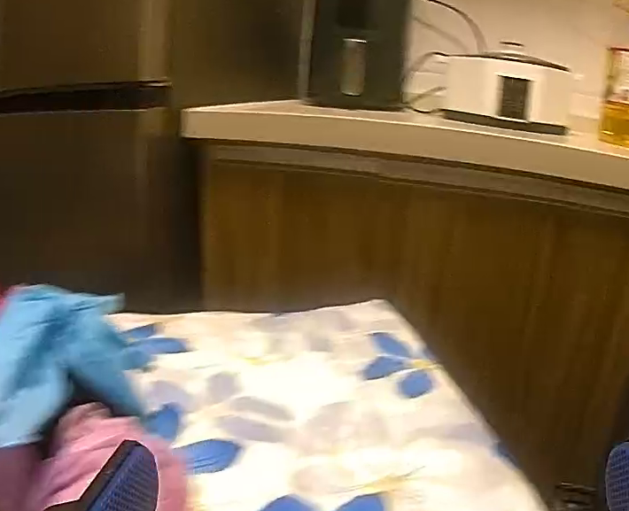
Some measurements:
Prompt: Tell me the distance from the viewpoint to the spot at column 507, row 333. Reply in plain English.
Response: In this image, the depth of the spot at column 507, row 333 is roughly 85.1 cm.

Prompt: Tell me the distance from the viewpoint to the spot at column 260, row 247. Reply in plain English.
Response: In this image, the depth of the spot at column 260, row 247 is roughly 95.6 cm.

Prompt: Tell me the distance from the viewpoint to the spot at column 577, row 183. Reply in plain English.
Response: In this image, the depth of the spot at column 577, row 183 is roughly 75.4 cm.

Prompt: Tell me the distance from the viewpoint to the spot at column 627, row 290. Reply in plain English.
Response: In this image, the depth of the spot at column 627, row 290 is roughly 76.6 cm.

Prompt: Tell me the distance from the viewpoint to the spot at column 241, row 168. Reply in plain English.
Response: In this image, the depth of the spot at column 241, row 168 is roughly 92.4 cm.

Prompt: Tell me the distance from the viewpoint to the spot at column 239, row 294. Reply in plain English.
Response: In this image, the depth of the spot at column 239, row 294 is roughly 99.7 cm.

